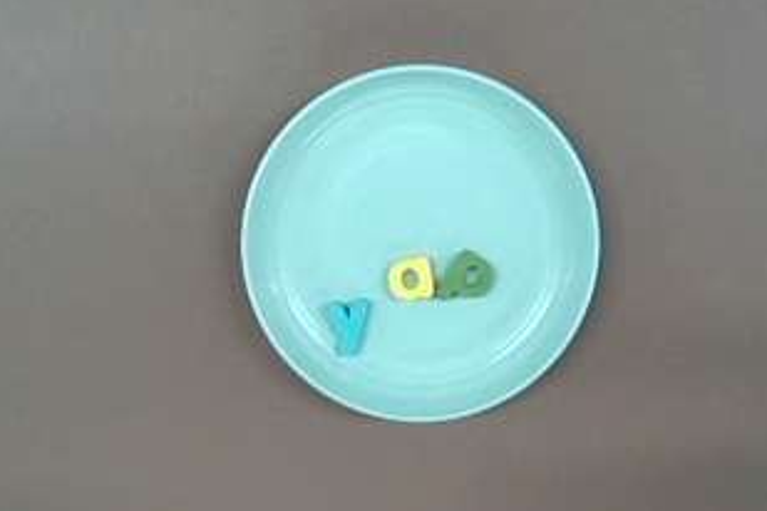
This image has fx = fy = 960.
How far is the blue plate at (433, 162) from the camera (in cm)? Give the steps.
Physical size: about 19.9 cm
Opposite edges: (242, 243), (599, 243)
Size in pixels = 599 - 242 = 357 px
Distance from the camera = focal length * physical size / size in pixels = 960 * 19.9 / 357 = 53.5 cm
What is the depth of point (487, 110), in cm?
52.7
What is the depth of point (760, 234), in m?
0.55
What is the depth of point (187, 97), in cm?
54.4
